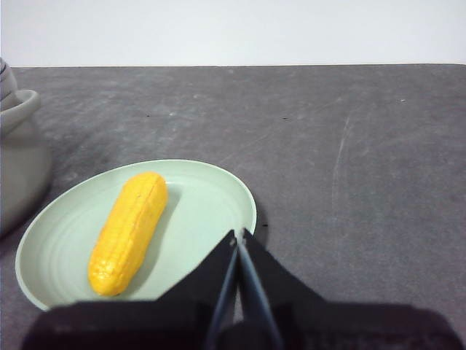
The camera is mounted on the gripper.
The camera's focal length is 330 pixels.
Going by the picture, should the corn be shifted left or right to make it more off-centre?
left
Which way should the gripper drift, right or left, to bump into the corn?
left
